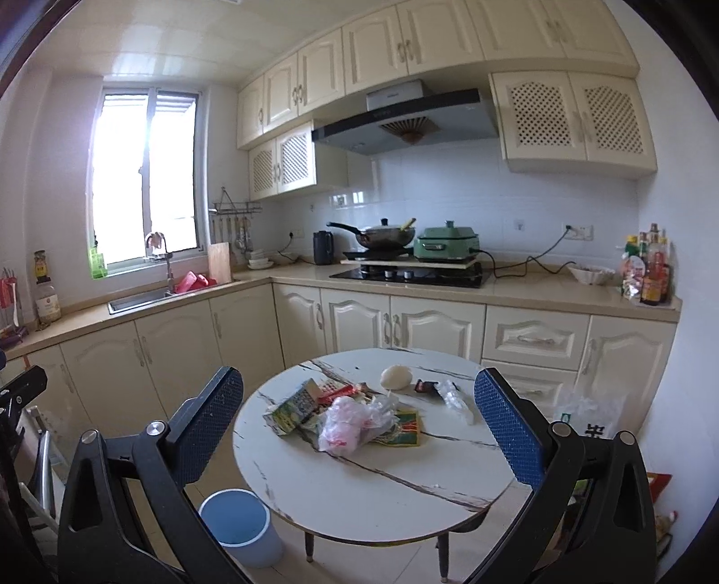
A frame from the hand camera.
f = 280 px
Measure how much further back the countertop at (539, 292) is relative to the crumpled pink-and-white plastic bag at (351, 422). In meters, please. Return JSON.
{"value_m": 0.49}
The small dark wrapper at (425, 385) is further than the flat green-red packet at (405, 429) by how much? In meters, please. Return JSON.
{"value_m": 0.10}
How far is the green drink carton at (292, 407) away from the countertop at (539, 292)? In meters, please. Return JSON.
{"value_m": 0.94}
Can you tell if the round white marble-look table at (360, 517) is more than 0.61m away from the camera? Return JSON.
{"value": false}
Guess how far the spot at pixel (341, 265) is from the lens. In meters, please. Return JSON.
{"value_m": 1.84}
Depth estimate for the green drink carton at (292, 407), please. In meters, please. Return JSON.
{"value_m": 0.45}
